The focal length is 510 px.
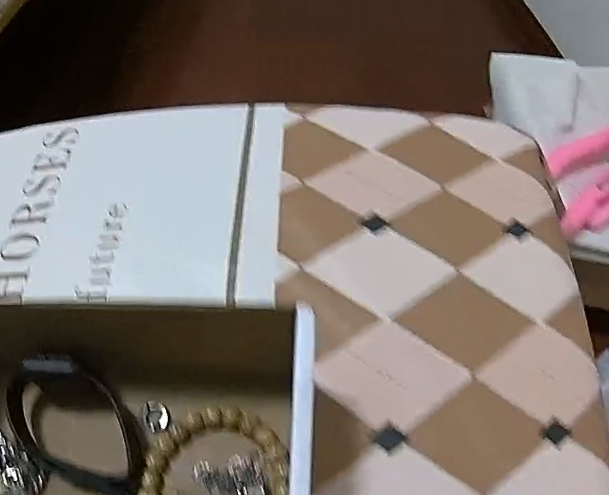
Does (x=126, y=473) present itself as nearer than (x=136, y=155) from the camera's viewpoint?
Yes

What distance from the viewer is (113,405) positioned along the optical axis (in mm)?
202

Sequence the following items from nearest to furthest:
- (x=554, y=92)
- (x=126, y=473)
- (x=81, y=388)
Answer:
(x=126, y=473) < (x=81, y=388) < (x=554, y=92)

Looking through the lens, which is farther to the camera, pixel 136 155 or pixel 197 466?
pixel 136 155

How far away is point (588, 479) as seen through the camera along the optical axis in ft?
0.643

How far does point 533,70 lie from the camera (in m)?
0.783

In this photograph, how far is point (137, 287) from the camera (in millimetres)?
260

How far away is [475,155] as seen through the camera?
31.7 cm

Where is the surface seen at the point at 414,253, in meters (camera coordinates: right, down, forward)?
(0.059, 0.002, 0.271)

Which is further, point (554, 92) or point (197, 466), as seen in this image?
point (554, 92)

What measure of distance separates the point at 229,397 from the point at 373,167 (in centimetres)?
16.4

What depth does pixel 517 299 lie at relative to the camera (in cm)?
25.4

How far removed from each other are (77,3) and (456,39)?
116.0cm

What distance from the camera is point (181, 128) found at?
33.3 cm

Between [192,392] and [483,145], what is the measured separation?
0.240 m

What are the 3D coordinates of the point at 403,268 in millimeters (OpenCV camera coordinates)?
(52, 10, 265)

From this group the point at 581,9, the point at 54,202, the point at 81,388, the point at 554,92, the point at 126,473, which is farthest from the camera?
the point at 581,9

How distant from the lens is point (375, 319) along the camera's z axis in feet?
0.812

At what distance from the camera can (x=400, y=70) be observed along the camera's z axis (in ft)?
3.704

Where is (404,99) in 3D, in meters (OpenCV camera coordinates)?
(0.208, -0.328, 1.064)

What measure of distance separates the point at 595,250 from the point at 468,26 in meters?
0.937

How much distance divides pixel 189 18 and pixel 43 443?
1.317 m

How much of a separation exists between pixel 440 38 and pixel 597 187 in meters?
0.756
